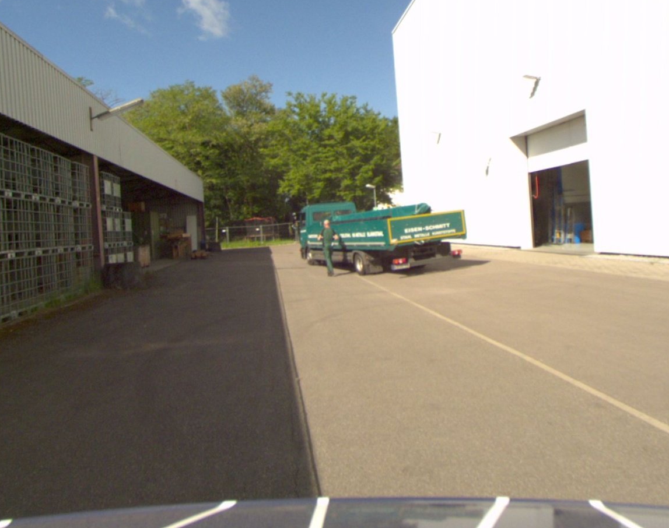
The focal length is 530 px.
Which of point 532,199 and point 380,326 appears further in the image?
point 532,199

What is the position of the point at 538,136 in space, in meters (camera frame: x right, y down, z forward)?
(7.54, -4.78, 19.75)

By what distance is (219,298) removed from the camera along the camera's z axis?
42.6 feet

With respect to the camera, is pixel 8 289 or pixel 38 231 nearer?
pixel 8 289

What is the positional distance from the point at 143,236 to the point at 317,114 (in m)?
29.2

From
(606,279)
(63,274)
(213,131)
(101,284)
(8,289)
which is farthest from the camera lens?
(213,131)

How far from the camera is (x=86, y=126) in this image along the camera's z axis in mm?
14198

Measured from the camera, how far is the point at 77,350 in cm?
794

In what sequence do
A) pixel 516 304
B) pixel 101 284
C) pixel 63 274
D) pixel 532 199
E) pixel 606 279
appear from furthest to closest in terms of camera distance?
pixel 532 199 > pixel 101 284 > pixel 63 274 > pixel 606 279 > pixel 516 304

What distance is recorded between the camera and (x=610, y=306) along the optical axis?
9075 millimetres

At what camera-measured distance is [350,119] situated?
51.7m

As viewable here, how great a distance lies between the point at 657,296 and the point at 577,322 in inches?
93.5

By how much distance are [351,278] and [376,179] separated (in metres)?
35.1

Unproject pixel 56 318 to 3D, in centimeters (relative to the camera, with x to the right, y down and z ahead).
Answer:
(-577, 111, 1092)

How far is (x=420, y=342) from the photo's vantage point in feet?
25.2

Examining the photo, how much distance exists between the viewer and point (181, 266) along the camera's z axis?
1010 inches

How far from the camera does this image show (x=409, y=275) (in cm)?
1675

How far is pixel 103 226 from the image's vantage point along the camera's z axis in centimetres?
1658

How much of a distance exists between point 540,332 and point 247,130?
52.4 metres

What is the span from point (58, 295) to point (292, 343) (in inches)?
284

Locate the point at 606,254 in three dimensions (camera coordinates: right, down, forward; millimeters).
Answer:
(7712, -305, 15316)

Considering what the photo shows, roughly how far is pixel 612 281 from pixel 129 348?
383 inches
